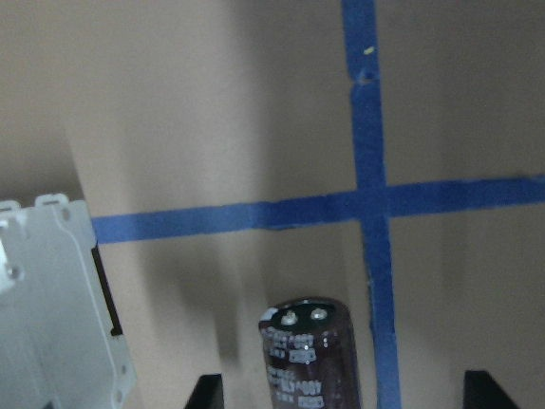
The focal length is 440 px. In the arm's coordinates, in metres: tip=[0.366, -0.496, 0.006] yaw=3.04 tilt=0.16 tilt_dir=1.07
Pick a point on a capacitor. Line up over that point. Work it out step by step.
Capacitor: at (312, 381)
Going straight down, the gripper lands at: (340, 386)
Error right in the picture ~ -0.009 m
Error up in the picture ~ 0.016 m
Picture right, in the arm's axes = (cos(yaw), sin(yaw)) = (cos(3.04), sin(3.04)) = (-0.995, 0.101)
Picture up, in the arm's axes = (-sin(yaw), cos(yaw)) = (-0.101, -0.995)
Move = error right * picture right + error up * picture up = -0.009 * (-0.995, 0.101) + 0.016 * (-0.101, -0.995) = (0.007, -0.017) m
Goal = tip + move = (0.366, -0.496) + (0.007, -0.017) = (0.373, -0.513) m
Length of the move = sqrt(0.007**2 + (-0.017)**2) = 0.018 m
Lined up to begin with (within 0.02 m)? 0.018 < 0.02, so yes
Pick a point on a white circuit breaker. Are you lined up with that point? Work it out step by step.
White circuit breaker: at (52, 324)
Going straight down, the gripper lands at: (340, 386)
Error right in the picture ~ -0.085 m
Error up in the picture ~ 0.038 m
Picture right, in the arm's axes = (cos(yaw), sin(yaw)) = (cos(3.04), sin(3.04)) = (-0.995, 0.101)
Picture up, in the arm's axes = (-sin(yaw), cos(yaw)) = (-0.101, -0.995)
Move = error right * picture right + error up * picture up = -0.085 * (-0.995, 0.101) + 0.038 * (-0.101, -0.995) = (0.081, -0.046) m
Goal = tip + move = (0.366, -0.496) + (0.081, -0.046) = (0.447, -0.542) m
Length of the move = sqrt(0.081**2 + (-0.046)**2) = 0.093 m
Lined up (within 0.02 m)? 0.093 >= 0.02, so no
